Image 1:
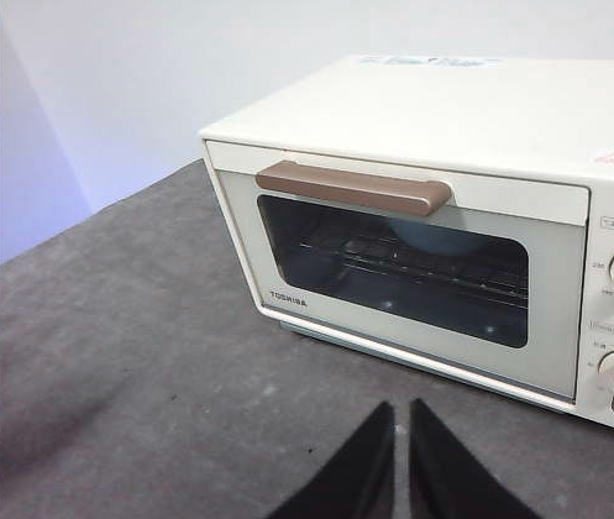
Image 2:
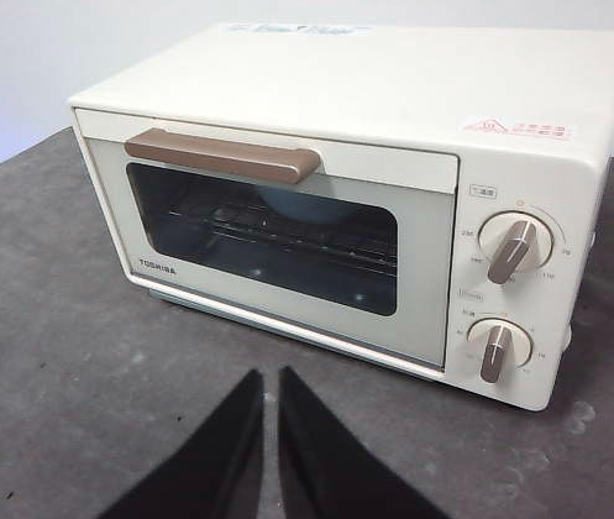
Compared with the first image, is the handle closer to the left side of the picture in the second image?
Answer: yes
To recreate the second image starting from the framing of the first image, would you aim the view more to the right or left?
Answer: right
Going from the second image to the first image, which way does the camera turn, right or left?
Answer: left
